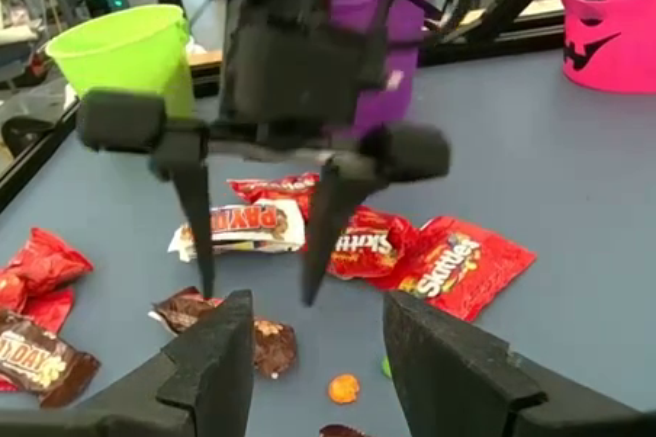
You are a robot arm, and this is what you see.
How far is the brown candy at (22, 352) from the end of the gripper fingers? About 25.2 cm.
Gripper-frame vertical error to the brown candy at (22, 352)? Down by 11.0 cm.
